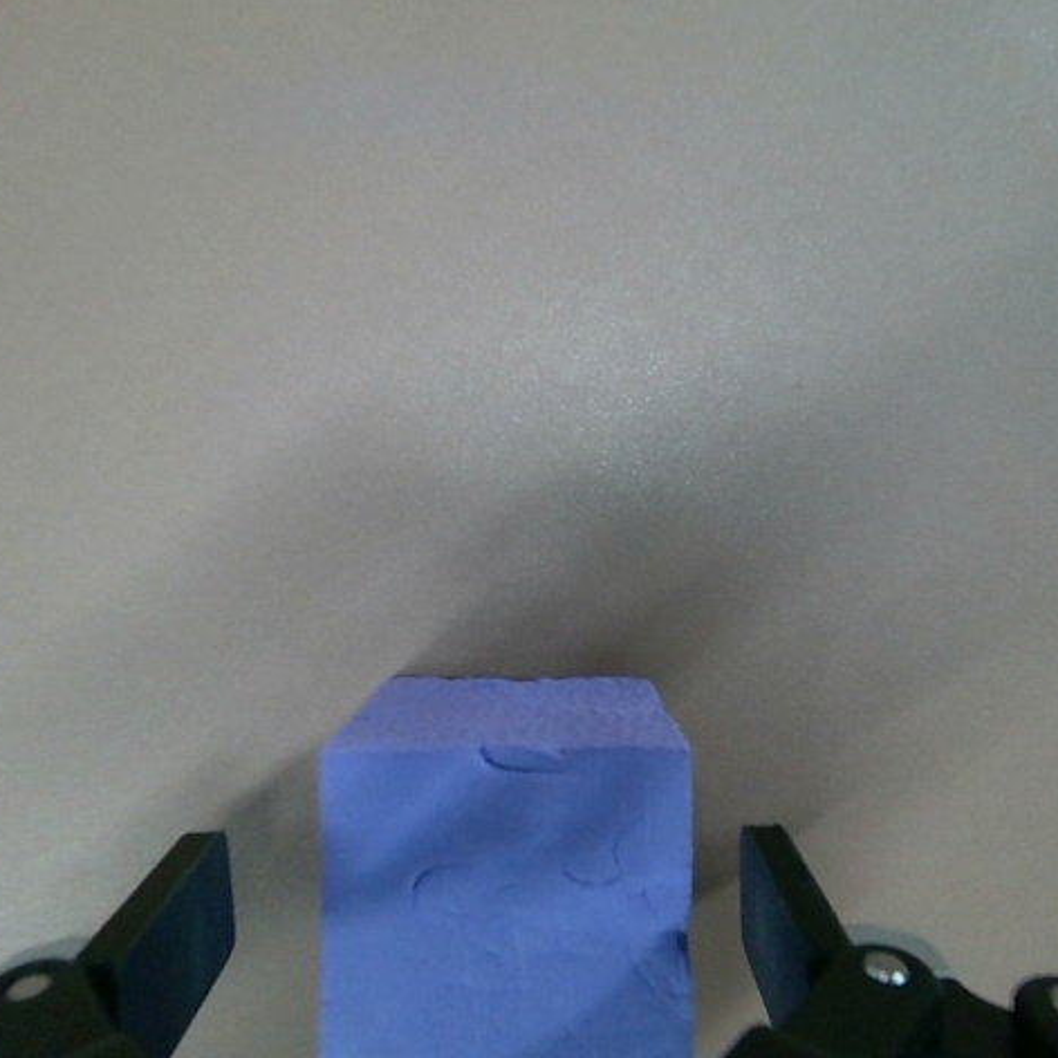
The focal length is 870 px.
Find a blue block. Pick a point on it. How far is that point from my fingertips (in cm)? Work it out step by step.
Where the fingertips would meet: pixel (488, 839), depth ≈ 16.4 cm
Blue block: pixel (507, 817), depth ≈ 13.6 cm
Forward = object depth - fingertip depth = 13.6 - 16.4 = -2.8 cm
Right of the fingertips ≈ 0.5 cm
Down from the fingertips ≈ -1.4 cm
Straight-line distance = √(forward² + right² + down²) = √((-2.8)² + 0.5² + (-1.4)²) = 3.2 cm
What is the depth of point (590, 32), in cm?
19.2
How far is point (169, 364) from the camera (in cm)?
19.4
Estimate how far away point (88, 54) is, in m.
0.19
